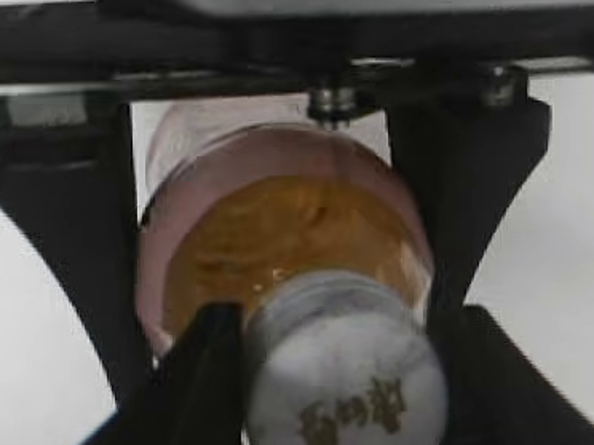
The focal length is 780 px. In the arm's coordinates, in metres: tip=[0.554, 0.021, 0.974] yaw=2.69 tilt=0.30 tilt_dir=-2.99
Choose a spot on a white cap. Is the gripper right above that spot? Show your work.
White cap: pixel (347, 401)
Spot straight below the gripper: (346, 367)
Error right in the picture ≈ -0.005 m
Error up in the picture ≈ 0.005 m, ignoring height (the point only appears below the landing spot because of the viewpoint)
Picture right, in the arm's axes = (cos(yaw), sin(yaw)) = (cos(2.69), sin(2.69)) = (-0.900, 0.436)
Picture up, in the arm's axes = (-sin(yaw), cos(yaw)) = (-0.436, -0.900)
Move = error right · picture right + error up · picture up = -0.005 · (-0.900, 0.436) + 0.005 · (-0.436, -0.900) = (0.002, -0.007) m
Goal = tip + move = (0.554, 0.021) + (0.002, -0.007) = (0.556, 0.014) m
Distance to move = √(0.002² + (-0.007)²) = 0.007 m
Lined up (within 0.02 m)? 0.007 < 0.02, so yes
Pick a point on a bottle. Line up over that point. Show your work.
Bottle: pixel (277, 216)
Spot straight below the gripper: (346, 367)
Error right in the picture ≈ -0.006 m
Error up in the picture ≈ 0.018 m
Picture right, in the arm's axes = (cos(yaw), sin(yaw)) = (cos(2.69), sin(2.69)) = (-0.900, 0.436)
Picture up, in the arm's axes = (-sin(yaw), cos(yaw)) = (-0.436, -0.900)
Move = error right · picture right + error up · picture up = -0.006 · (-0.900, 0.436) + 0.018 · (-0.436, -0.900) = (-0.002, -0.019) m
Goal = tip + move = (0.554, 0.021) + (-0.002, -0.019) = (0.552, 0.002) m
Distance to move = √((-0.002)² + (-0.019)²) = 0.019 m
Lined up already (within 0.02 m)? 0.019 < 0.02, so yes
